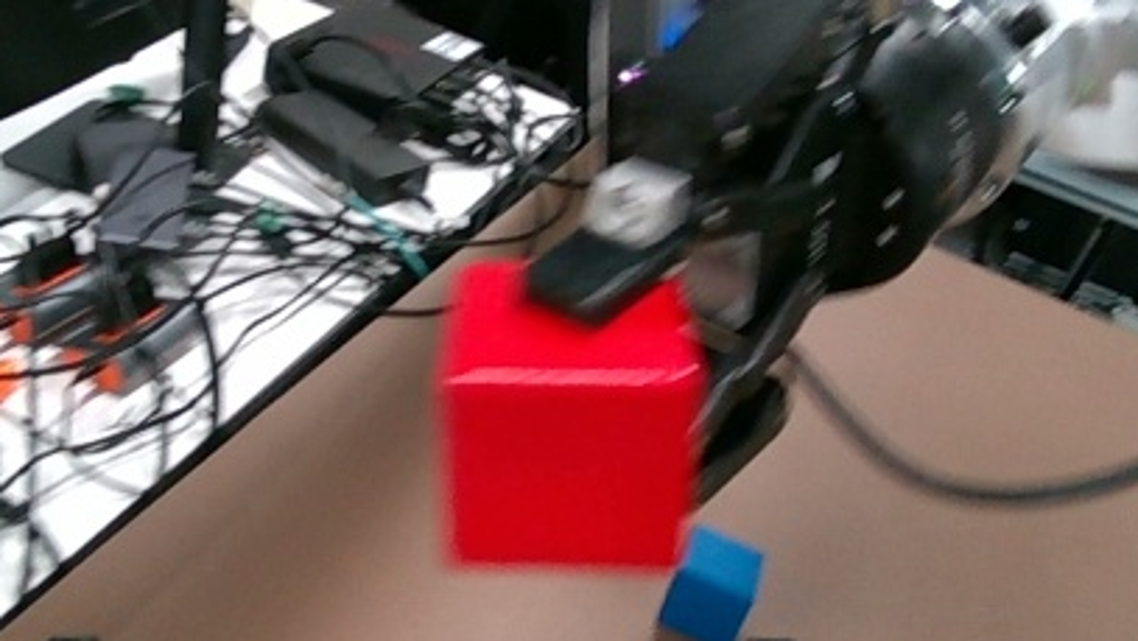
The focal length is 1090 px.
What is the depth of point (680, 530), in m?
0.251
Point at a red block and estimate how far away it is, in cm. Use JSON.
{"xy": [571, 452], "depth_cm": 24.3}
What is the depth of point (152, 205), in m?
0.905
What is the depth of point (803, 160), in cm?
30.0
